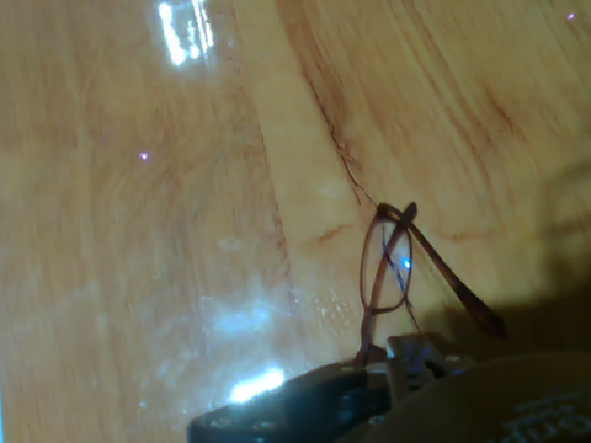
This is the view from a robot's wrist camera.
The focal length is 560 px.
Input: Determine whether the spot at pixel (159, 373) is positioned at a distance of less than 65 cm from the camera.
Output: Yes
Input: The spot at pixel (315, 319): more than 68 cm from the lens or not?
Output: No
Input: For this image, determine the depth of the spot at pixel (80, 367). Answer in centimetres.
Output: Approx. 30.1 cm
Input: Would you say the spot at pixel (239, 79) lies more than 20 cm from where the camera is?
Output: Yes
